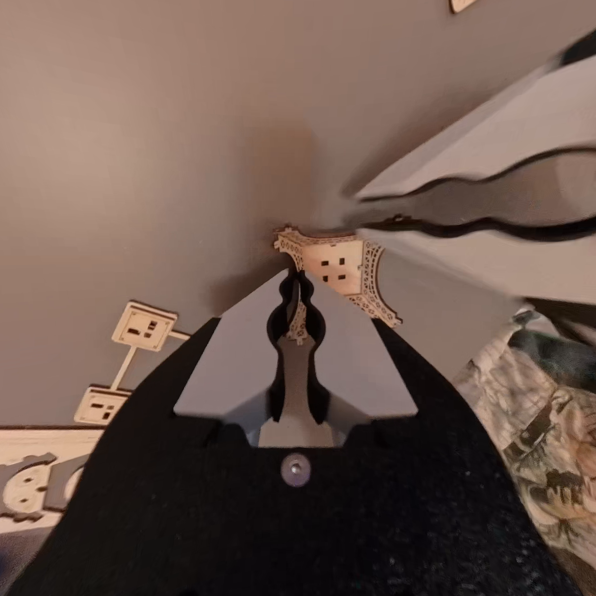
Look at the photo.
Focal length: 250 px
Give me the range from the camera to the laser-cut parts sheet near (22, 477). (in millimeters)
151
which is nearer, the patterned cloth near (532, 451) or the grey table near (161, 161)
grey table
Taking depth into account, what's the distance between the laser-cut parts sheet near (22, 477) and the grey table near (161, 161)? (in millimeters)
203
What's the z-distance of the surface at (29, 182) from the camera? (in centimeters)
10.1
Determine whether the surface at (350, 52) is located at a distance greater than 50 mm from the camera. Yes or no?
Yes.
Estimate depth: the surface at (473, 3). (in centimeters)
13.0
